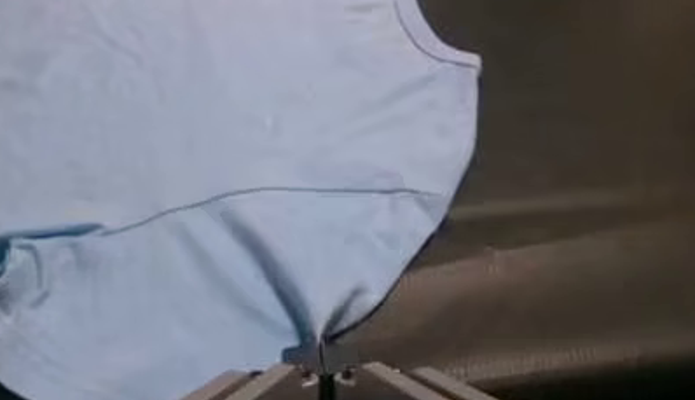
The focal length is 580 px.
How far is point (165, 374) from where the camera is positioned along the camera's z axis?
0.786 feet

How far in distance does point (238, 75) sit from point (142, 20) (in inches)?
4.21

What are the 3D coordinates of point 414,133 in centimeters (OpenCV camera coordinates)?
(3.7, -3.8, 33.4)

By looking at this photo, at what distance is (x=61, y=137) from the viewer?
0.323m

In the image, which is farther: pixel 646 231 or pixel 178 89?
pixel 178 89

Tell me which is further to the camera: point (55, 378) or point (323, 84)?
point (323, 84)

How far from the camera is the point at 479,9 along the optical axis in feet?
1.436

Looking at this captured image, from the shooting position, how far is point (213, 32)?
0.405 meters

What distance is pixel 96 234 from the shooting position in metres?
0.270

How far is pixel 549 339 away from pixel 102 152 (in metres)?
0.248

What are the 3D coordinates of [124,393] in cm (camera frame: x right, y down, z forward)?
(-9.6, 8.3, 23.5)

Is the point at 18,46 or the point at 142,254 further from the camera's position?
the point at 18,46

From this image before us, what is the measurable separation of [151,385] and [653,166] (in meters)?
0.278

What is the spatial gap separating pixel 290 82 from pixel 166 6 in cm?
14.0

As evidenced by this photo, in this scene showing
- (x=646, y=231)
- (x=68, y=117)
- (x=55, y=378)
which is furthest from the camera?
(x=68, y=117)

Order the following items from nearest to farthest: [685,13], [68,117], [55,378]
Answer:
1. [55,378]
2. [68,117]
3. [685,13]

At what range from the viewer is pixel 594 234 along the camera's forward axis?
28.6 centimetres

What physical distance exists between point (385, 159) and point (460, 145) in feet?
0.144

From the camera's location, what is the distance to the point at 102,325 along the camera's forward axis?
0.774 ft

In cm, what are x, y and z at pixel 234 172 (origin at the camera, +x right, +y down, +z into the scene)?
(-6.1, -1.5, 30.4)

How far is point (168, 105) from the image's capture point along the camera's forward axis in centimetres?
34.7

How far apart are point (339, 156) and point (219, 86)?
100 millimetres

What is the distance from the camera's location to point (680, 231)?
28.9 cm
